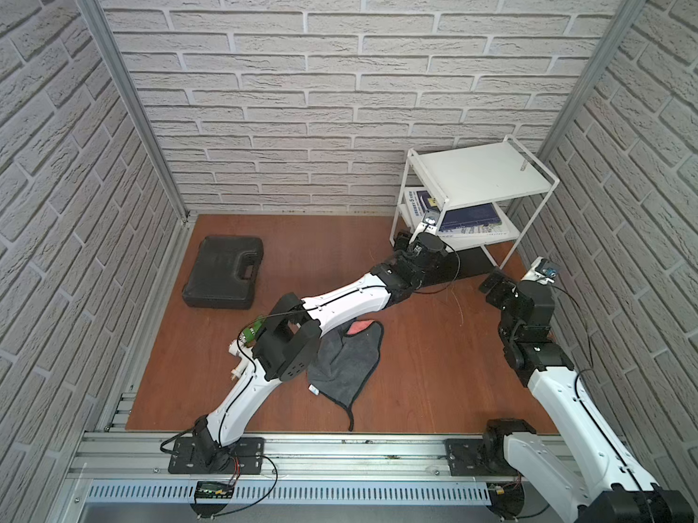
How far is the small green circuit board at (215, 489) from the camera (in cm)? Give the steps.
True size ≈ 8.8 cm
Edge pixels: (195, 489), (235, 489)
Size in pixels = 235 - 195 = 40 px
Focal length ≈ 340 px
Distance from the camera = focal length × true size / size in pixels = 340 × 8.8 / 40 = 74.8 cm
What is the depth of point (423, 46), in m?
0.83
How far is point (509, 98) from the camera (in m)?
0.94
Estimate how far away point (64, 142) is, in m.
0.70
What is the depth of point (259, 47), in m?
0.83
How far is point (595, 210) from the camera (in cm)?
86.4
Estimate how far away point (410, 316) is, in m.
0.98
